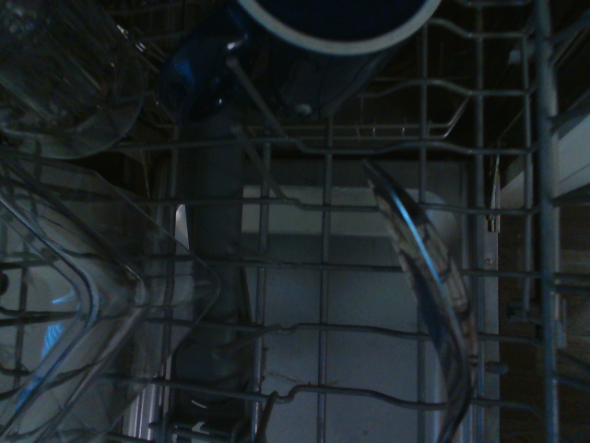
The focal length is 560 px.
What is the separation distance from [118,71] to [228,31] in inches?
3.77

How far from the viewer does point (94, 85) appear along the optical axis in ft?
0.809

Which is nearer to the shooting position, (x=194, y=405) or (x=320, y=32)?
(x=320, y=32)

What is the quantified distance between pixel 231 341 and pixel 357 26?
5.68 inches

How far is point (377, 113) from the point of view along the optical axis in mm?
559

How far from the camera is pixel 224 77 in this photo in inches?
7.62

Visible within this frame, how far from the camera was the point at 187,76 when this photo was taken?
186mm

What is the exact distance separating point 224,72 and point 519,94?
149 mm

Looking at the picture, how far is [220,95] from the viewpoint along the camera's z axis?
0.675ft

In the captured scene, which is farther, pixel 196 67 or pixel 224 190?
pixel 224 190

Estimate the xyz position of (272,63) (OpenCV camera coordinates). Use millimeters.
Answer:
(-8, -52, 192)

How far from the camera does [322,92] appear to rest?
0.688ft

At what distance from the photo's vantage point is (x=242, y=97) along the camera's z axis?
0.223m

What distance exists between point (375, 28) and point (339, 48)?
0.015 meters

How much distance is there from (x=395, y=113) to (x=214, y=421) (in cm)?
38.0

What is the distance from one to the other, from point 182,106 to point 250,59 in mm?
29

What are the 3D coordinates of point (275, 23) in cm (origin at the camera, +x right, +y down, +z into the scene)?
(-0.6, -5.7, 16.5)

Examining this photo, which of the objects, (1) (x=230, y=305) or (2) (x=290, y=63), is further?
(1) (x=230, y=305)

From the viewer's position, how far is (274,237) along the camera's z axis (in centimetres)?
63.1

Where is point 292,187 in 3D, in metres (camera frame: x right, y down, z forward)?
(-0.004, -0.031, 0.611)

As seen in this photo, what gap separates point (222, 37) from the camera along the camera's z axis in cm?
17.9
